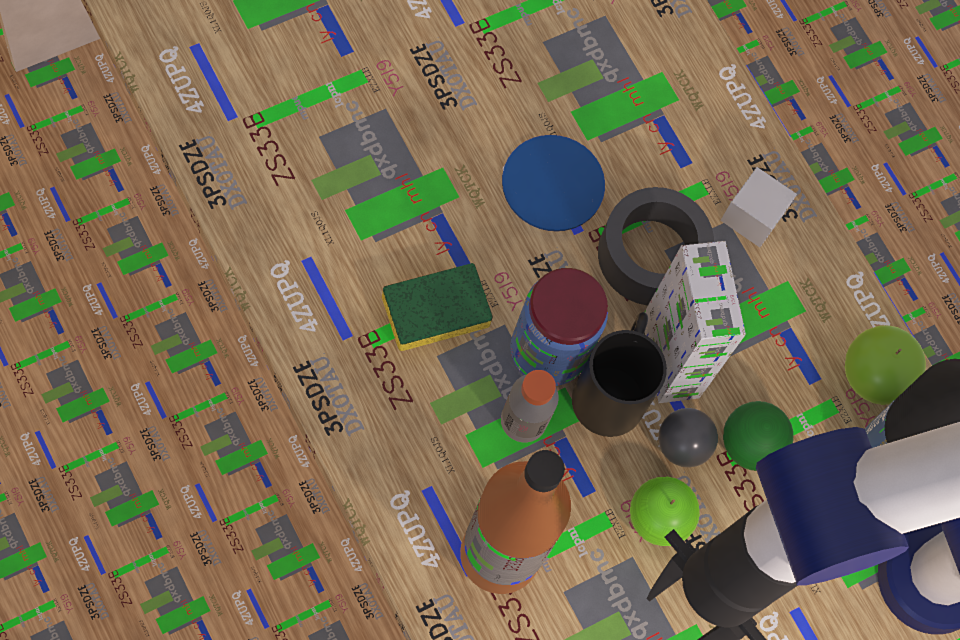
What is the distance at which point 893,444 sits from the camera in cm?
127.0

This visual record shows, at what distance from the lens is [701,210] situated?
72.27 inches

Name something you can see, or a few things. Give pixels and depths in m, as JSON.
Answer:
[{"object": "jar", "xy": [559, 324], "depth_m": 1.689}, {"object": "box", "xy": [695, 319], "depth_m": 1.647}]

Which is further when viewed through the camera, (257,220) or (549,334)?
(257,220)

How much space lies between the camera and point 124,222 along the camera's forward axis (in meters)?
2.785

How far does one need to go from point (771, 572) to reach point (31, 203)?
1730 millimetres

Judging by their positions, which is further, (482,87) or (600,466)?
(482,87)

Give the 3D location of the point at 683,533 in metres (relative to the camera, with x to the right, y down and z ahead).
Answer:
(0.188, 0.198, 1.723)

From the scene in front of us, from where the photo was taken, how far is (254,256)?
1820mm

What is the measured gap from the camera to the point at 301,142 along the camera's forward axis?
1867 mm

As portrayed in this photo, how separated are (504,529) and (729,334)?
0.895 ft

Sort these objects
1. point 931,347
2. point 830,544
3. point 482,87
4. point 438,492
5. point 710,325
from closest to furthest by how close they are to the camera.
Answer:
point 830,544
point 710,325
point 438,492
point 482,87
point 931,347

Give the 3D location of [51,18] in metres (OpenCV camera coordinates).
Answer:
(-0.635, -0.447, 2.761)

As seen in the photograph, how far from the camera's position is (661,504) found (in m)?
1.717

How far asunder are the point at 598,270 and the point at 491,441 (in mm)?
210

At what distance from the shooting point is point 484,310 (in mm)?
1799

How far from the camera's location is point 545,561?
5.732ft

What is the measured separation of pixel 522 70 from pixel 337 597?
990 millimetres
